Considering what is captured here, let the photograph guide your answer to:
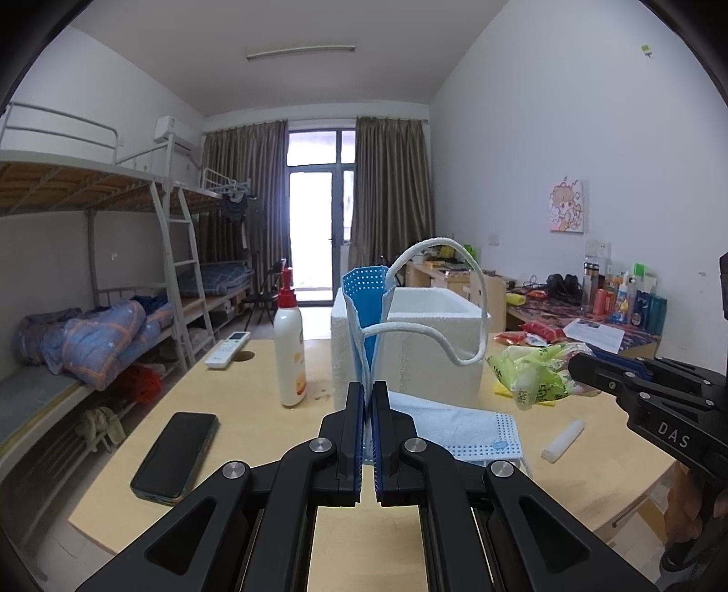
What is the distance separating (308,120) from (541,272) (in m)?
3.649

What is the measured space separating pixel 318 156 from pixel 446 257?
7.662 feet

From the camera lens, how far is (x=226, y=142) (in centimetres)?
313.5

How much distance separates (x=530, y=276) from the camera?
5.414 feet

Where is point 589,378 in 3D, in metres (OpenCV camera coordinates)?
(0.145, 0.040, 0.135)

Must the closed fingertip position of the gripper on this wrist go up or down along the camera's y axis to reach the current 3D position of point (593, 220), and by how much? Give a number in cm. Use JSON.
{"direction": "up", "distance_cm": 53.1}

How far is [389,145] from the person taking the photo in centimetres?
335.9

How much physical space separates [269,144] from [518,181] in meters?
3.254

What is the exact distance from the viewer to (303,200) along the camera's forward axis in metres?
3.648

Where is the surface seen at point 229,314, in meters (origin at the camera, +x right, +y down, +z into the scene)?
(-1.587, -0.029, 2.978)

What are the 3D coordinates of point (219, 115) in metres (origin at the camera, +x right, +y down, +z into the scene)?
(-2.255, -3.081, 3.027)

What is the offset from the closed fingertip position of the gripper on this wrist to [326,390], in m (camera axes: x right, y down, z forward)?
(-0.065, 0.087, 0.324)

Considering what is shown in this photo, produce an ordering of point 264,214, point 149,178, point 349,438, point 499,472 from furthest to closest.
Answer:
point 264,214, point 149,178, point 349,438, point 499,472

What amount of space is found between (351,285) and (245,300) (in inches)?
129.82

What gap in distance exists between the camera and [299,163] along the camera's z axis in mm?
3502

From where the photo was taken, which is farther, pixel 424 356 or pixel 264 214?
pixel 264 214

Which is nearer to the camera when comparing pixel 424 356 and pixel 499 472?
pixel 499 472

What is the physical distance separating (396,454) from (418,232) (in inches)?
152.24

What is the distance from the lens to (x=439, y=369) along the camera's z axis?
30.5 cm

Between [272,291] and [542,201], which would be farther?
[272,291]

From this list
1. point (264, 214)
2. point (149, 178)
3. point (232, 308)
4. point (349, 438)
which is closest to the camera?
point (349, 438)

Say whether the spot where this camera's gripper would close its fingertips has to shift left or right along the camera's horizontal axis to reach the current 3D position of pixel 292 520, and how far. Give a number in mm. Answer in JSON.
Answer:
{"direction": "left", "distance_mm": 17}

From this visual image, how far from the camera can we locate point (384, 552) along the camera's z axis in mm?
177

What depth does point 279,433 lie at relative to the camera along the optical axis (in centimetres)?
33.8

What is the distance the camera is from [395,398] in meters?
0.163

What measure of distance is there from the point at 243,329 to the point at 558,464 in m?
3.122

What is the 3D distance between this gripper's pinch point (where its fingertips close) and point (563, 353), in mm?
146
